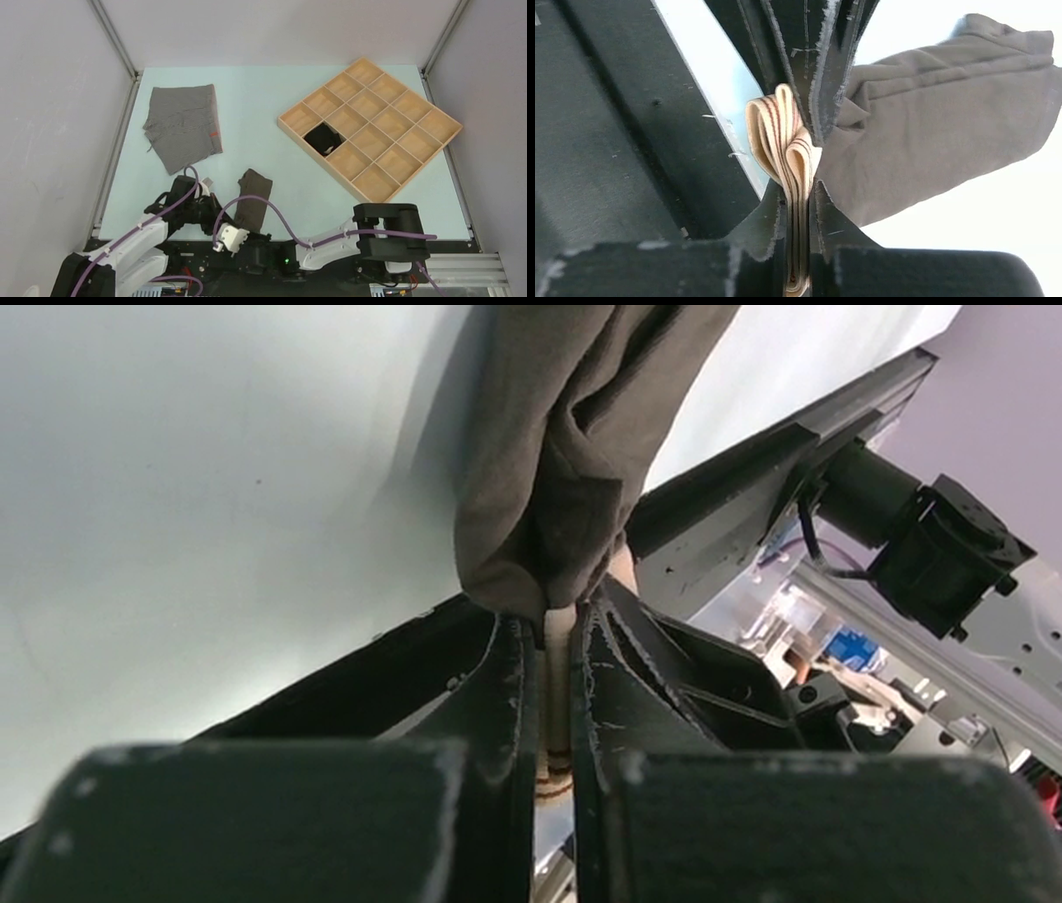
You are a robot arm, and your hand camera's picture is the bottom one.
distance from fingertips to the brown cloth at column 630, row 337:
6 cm.
